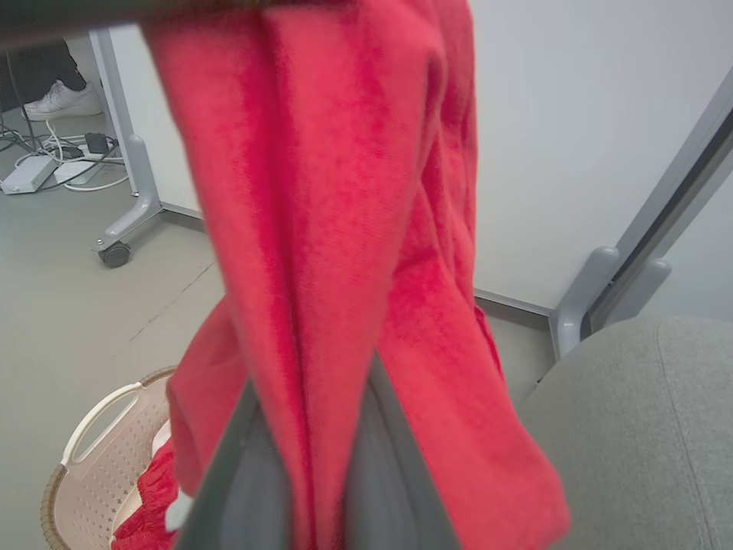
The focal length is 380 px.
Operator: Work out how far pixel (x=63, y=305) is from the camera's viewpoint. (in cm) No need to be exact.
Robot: 69
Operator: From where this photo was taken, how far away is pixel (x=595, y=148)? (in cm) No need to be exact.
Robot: 57
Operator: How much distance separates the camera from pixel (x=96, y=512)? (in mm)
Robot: 391
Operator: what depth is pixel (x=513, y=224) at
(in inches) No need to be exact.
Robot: 27
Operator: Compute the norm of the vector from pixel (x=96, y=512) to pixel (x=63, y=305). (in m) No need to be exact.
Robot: 0.48
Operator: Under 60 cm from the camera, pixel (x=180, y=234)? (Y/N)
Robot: N
